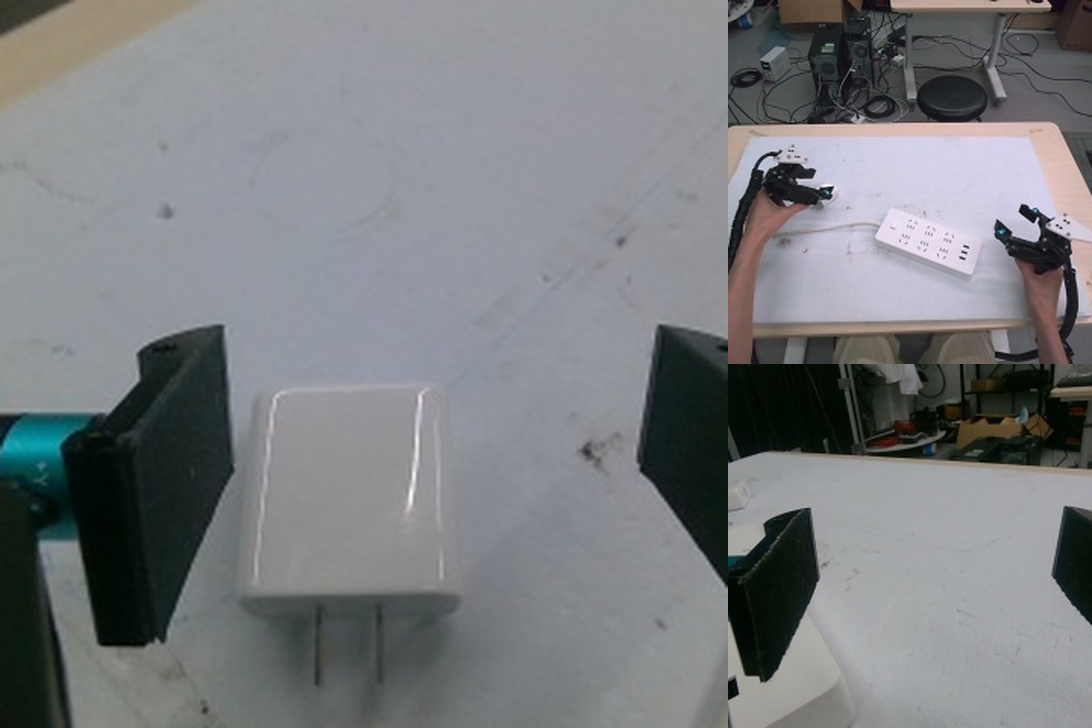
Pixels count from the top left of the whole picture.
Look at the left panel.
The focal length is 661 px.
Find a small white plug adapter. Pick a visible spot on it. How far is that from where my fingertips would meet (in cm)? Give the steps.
Where the fingertips would meet: at (435, 407), depth ≈ 11.4 cm
Small white plug adapter: at (352, 495), depth ≈ 14.1 cm
Forward = object depth − fingertip depth = 14.1 − 11.4 = 2.7 cm
Right of the fingertips ≈ -1.5 cm
Down from the fingertips ≈ 2.1 cm
Distance = √(forward² + right² + down²) = √(2.7² + (-1.5)² + 2.1²) = 3.7 cm
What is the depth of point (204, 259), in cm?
21.0
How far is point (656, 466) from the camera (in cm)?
11.6
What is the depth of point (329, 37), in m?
0.266
